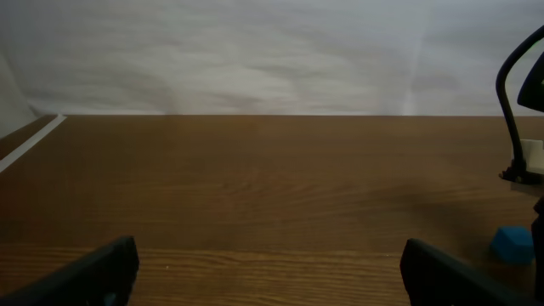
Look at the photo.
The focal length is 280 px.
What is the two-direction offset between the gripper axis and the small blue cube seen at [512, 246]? 244 mm to the right / 136 mm down
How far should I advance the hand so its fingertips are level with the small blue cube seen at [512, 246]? 153 mm
